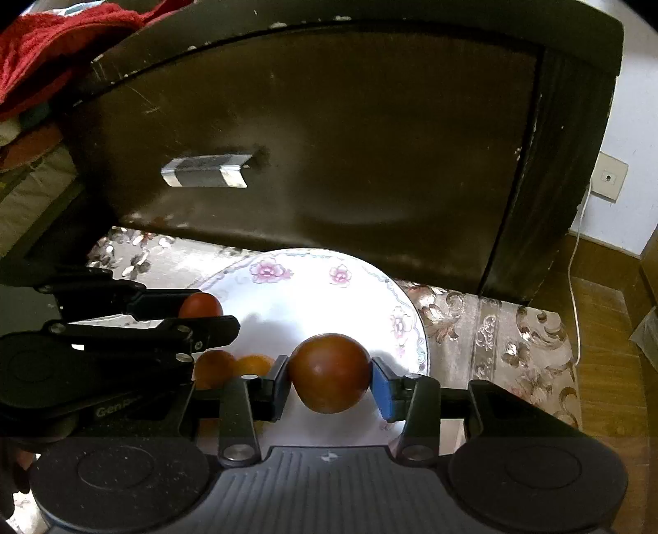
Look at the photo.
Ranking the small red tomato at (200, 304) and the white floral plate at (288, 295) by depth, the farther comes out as the white floral plate.
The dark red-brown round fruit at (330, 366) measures 1.3 inches across.
